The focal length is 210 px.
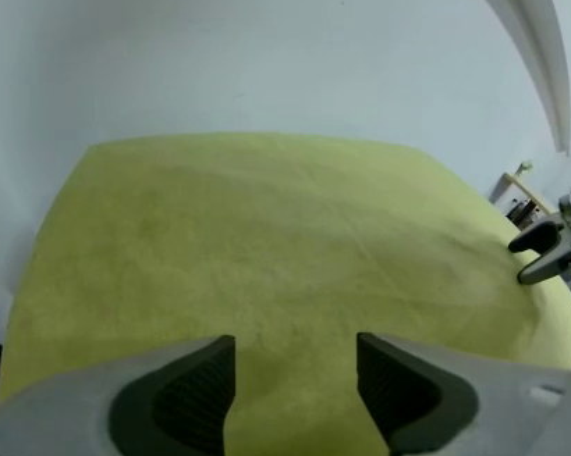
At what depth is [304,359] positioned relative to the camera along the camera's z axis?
0.123m

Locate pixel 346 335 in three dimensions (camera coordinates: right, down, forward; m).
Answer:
(0.043, 0.078, 0.138)

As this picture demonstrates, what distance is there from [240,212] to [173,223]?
6.6 centimetres

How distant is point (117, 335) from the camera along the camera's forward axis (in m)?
0.108

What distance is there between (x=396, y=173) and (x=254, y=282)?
35.3cm

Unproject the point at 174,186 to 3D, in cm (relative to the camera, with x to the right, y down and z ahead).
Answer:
(-12.7, -4.8, 22.8)

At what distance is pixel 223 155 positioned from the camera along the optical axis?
30.5cm

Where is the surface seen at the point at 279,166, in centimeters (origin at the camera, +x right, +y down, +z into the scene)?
(-1.0, -9.1, 30.5)

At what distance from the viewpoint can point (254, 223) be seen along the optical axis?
207 millimetres

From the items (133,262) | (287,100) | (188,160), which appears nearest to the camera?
(133,262)

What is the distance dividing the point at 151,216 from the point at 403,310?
0.818 ft

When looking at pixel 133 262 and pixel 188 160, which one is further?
pixel 188 160

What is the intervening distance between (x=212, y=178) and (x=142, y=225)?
10.4 cm

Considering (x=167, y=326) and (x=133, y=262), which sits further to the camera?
(x=133, y=262)

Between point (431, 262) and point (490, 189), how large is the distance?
153.6 cm

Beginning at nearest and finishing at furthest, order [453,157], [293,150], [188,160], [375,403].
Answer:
[375,403], [188,160], [293,150], [453,157]

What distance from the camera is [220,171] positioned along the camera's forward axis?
10.54 inches

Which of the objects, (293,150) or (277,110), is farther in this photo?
(277,110)

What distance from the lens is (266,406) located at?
9.9 cm

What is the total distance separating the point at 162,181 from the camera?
0.763 ft

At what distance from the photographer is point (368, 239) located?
21.9 cm

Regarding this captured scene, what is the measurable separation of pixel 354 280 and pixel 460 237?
21.9 cm

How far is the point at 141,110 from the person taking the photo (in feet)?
1.138
